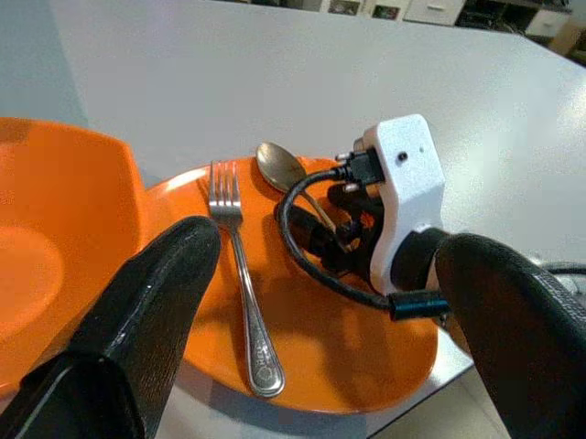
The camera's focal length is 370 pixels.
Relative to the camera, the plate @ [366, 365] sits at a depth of 220 mm.
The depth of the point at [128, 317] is 61 mm.
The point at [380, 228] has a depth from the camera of 227 mm.
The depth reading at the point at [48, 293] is 211 mm.
